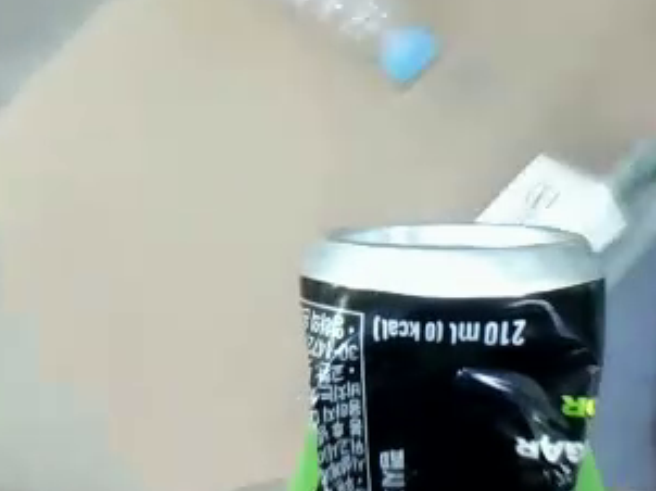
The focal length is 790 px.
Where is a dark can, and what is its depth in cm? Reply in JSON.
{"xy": [452, 335], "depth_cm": 10.8}
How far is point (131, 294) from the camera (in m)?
0.537
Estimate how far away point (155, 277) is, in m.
0.534
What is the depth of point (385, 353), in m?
0.109
